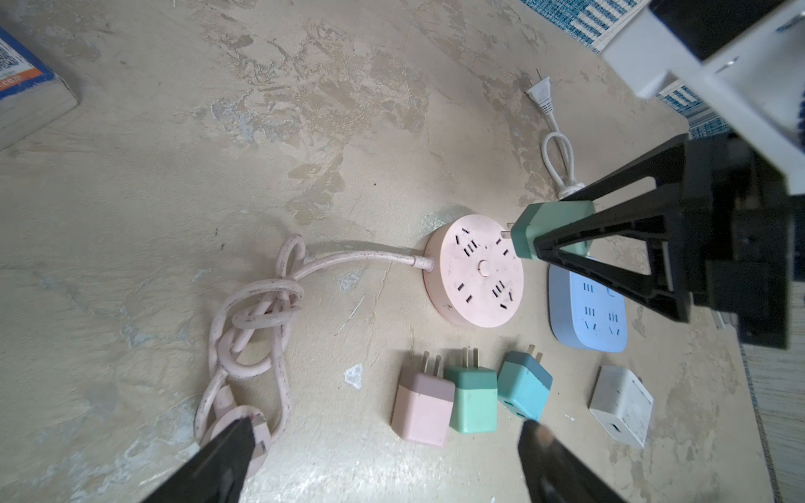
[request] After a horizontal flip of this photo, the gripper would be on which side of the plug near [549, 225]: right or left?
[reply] Right.
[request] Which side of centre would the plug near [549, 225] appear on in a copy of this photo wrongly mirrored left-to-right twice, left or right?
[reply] Right.
